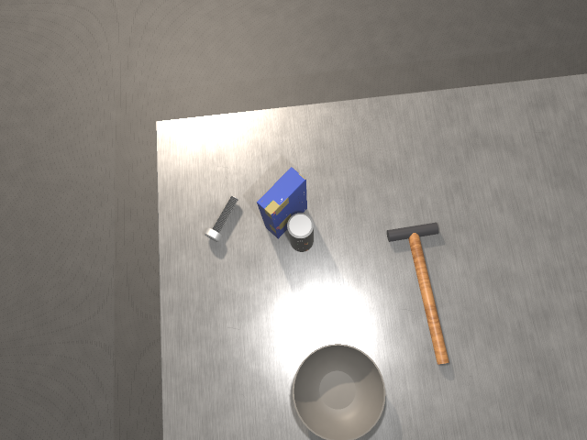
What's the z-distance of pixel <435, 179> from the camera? About 1121 mm.
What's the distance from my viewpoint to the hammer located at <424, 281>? About 1030 mm.
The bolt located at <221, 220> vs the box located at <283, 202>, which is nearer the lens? The box.
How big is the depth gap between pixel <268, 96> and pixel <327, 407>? About 926 mm.
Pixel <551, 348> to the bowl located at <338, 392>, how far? About 453 mm.
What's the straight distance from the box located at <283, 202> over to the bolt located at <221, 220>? About 221 mm.
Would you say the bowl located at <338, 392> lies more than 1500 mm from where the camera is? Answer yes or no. No.
